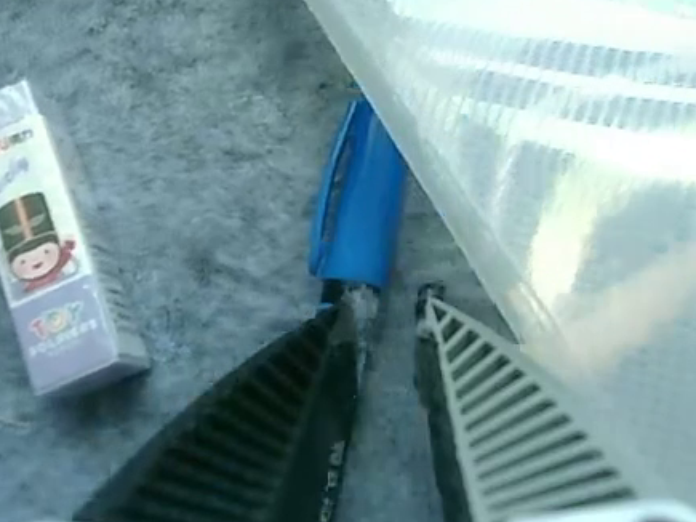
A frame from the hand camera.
What's the range from the camera to the spot at [476, 250]? Measure in cm. No need to be exact. Don't use digits.
Fourteen centimetres.
Report the point-to-point distance between the spot at [309, 69] and the spot at [476, 250]. Measure in cm. No need to be exact. Don't use digits.
Five centimetres.
What depth would a depth sensor at the camera report for the spot at [511, 39]? Measure in cm. No need to be exact. Don't use digits.
Fifteen centimetres.
